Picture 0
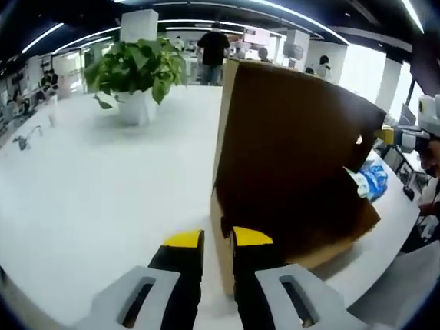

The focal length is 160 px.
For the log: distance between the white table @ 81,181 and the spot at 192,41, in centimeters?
Somewhere around 683.0cm.
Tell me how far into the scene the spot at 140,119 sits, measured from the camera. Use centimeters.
I'd say 49.8cm.
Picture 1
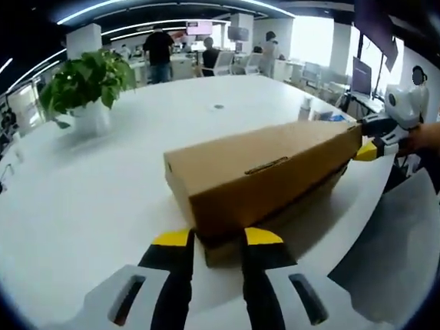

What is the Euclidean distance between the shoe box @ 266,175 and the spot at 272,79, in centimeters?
My estimate is 126.4cm.
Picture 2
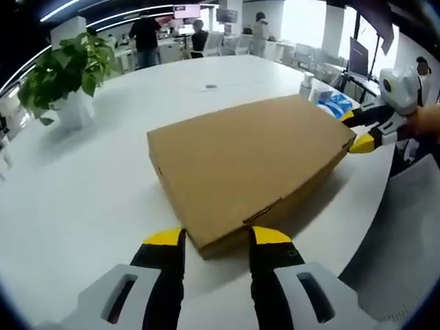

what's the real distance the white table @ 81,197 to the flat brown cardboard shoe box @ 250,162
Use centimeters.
They're about 29.5cm apart.
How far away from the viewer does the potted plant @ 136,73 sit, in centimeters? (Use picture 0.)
Somewhere near 35.6cm.
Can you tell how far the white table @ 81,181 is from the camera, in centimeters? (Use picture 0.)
Depth: 28.4cm.
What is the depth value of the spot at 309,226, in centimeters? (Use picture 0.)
The depth is 25.9cm.
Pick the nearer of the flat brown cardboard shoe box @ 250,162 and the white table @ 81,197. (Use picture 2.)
The flat brown cardboard shoe box is nearer.
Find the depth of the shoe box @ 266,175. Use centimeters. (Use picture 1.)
10.4cm.
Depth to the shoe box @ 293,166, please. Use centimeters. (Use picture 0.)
24.2cm or so.
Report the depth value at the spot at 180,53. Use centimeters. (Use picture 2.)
I'd say 249.4cm.
